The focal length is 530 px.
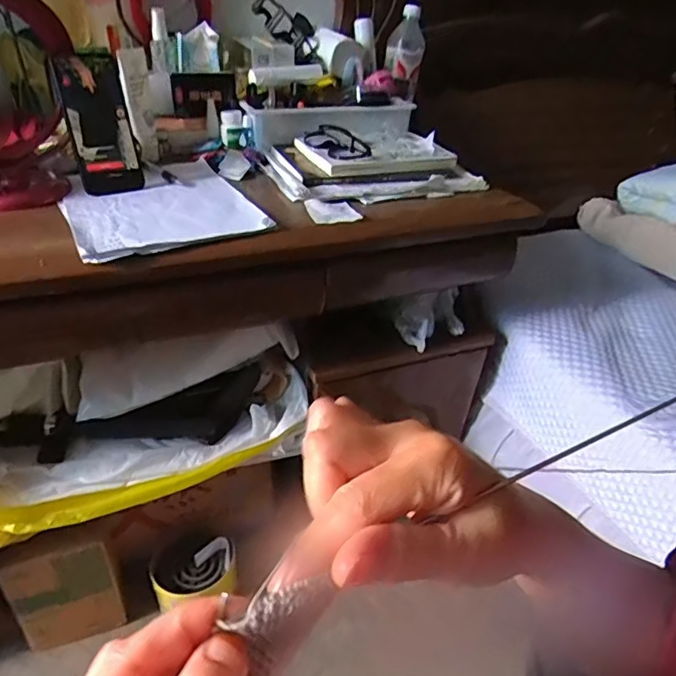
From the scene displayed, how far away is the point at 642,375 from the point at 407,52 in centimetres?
68.9

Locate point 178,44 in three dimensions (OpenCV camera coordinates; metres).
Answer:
(-0.255, -0.470, 0.842)

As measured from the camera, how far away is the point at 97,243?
1.800ft

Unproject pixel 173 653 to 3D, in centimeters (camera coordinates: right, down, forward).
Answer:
(-5.6, 10.7, 17.8)

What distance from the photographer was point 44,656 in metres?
0.84

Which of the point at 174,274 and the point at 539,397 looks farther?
the point at 539,397

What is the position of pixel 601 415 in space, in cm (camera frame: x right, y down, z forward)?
(36.4, 10.7, 72.5)

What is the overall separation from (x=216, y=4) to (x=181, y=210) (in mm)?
517

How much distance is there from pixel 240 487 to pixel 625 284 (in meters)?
0.80

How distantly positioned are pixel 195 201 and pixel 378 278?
0.29m

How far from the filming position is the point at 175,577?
0.88m

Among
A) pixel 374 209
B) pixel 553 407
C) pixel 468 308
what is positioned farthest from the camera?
pixel 468 308

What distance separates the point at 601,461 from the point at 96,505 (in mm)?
681

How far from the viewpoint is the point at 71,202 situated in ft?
2.13

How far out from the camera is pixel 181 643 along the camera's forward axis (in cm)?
17.9

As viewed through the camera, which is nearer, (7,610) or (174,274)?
(174,274)

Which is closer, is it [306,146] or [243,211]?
[243,211]

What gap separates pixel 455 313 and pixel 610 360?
0.24 meters

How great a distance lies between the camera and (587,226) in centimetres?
116.9

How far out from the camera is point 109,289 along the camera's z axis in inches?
22.83

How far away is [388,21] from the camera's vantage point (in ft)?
3.30

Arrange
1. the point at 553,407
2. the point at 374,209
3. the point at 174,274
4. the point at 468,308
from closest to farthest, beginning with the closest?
the point at 174,274, the point at 374,209, the point at 553,407, the point at 468,308

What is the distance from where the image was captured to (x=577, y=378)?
75.7cm
